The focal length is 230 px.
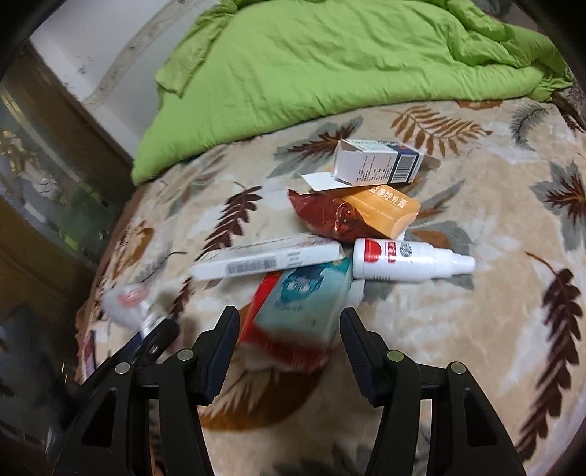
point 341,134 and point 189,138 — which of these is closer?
point 341,134

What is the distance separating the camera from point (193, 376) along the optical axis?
0.227 ft

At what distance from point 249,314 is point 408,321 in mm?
121

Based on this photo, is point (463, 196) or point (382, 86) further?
point (382, 86)

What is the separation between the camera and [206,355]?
8.0 centimetres

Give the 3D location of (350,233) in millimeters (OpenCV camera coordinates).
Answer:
(45, -15, 162)

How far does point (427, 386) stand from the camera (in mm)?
61

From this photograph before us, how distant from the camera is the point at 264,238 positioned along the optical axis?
0.248 meters

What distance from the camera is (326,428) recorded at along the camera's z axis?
117mm

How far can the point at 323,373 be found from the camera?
0.468ft

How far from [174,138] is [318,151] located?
385 millimetres

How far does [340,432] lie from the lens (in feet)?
0.369

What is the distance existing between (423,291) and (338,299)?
66mm

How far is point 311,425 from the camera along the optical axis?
4.84 inches

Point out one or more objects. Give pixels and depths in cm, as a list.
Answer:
- soft teal tissue pack [308,300]: 15.1 cm
- smooth white spray bottle [407,260]: 13.9 cm
- glossy red foil wrapper [322,216]: 17.3 cm

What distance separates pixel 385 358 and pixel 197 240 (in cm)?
27.9

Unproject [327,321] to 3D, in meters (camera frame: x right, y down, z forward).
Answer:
(0.025, 0.044, 0.140)

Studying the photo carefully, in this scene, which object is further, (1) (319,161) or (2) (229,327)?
(1) (319,161)
